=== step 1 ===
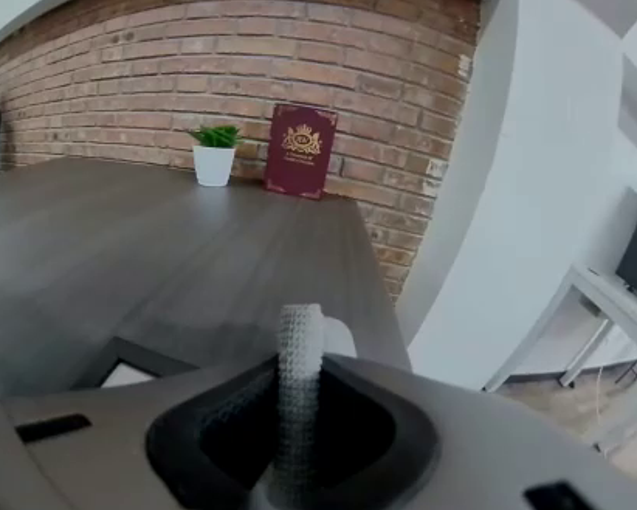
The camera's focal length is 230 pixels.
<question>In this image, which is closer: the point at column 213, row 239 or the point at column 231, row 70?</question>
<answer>The point at column 213, row 239</answer>
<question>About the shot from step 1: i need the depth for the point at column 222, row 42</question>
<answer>47.9 centimetres</answer>
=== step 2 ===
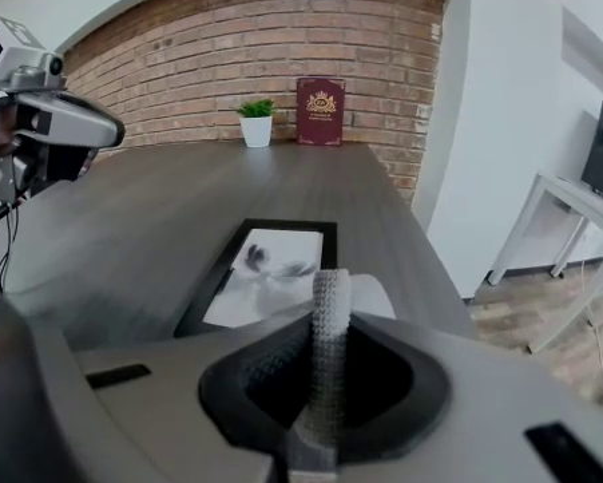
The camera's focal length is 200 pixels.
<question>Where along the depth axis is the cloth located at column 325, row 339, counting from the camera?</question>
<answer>9.0 centimetres</answer>
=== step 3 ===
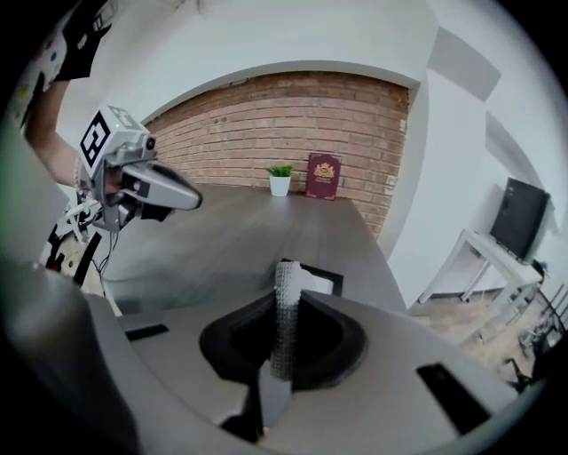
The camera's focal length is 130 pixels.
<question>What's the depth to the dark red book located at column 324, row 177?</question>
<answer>62.5 centimetres</answer>
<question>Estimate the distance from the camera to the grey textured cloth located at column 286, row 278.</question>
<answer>9.2 centimetres</answer>
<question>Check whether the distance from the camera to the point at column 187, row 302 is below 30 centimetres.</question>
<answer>Yes</answer>
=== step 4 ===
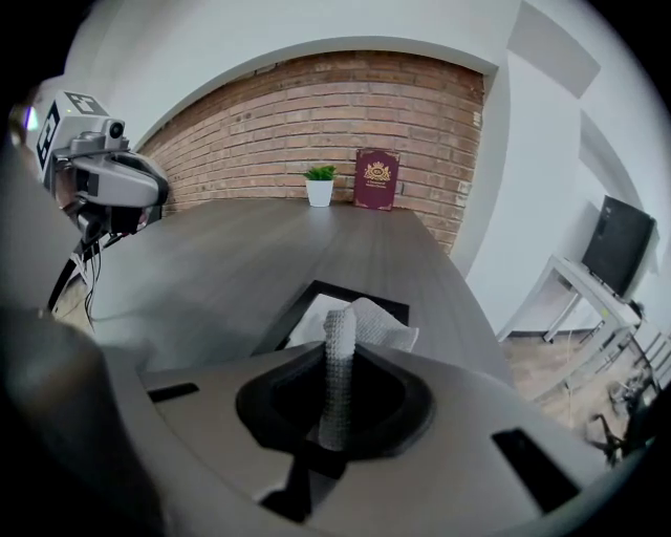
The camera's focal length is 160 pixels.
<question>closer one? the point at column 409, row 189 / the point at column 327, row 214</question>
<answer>The point at column 327, row 214</answer>
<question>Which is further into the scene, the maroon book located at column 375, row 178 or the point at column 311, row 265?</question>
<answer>The maroon book located at column 375, row 178</answer>
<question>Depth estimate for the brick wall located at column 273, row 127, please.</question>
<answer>58.3 centimetres</answer>
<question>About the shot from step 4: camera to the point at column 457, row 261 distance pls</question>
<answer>61.6 centimetres</answer>
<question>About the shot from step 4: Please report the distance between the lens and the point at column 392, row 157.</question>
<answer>48.8 centimetres</answer>
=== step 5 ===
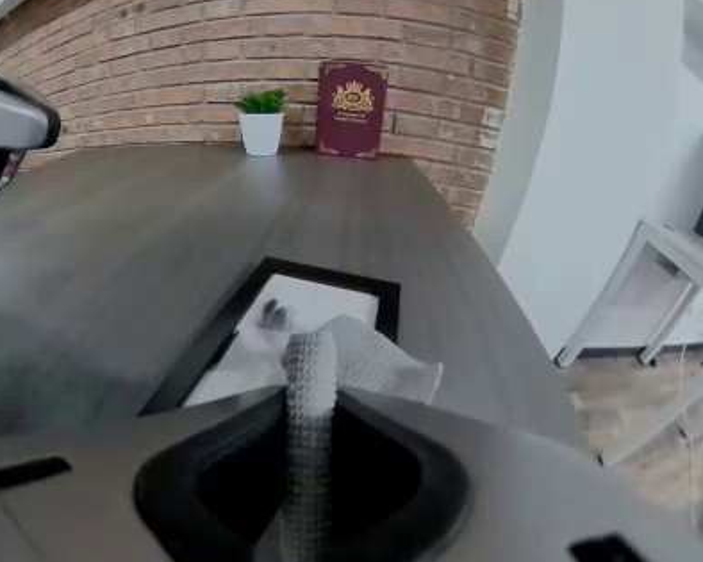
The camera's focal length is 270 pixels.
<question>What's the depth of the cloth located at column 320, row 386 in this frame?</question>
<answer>9.1 centimetres</answer>
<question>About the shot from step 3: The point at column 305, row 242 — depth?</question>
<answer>31.8 centimetres</answer>
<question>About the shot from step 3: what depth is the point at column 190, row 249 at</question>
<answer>26.2 centimetres</answer>
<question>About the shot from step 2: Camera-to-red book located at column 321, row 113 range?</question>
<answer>57.2 centimetres</answer>
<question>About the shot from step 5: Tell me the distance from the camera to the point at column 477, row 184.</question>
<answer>73.8 centimetres</answer>
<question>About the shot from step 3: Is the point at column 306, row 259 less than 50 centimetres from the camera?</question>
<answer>Yes</answer>
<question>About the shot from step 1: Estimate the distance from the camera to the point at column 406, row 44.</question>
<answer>46.7 centimetres</answer>
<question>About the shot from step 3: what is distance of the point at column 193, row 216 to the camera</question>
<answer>41.9 centimetres</answer>
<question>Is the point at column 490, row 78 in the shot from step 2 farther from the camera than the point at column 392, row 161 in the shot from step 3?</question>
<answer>No</answer>
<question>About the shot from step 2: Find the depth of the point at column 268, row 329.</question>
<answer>8.4 centimetres</answer>
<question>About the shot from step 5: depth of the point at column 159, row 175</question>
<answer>40.9 centimetres</answer>
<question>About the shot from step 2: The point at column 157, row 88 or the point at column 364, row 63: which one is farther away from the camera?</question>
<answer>The point at column 157, row 88</answer>
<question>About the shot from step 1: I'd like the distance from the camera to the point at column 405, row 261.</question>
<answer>75.2 centimetres</answer>
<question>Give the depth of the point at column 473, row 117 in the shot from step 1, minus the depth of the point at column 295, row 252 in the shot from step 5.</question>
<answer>23.9 centimetres</answer>
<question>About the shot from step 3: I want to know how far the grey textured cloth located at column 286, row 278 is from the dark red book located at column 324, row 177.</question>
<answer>62.4 centimetres</answer>
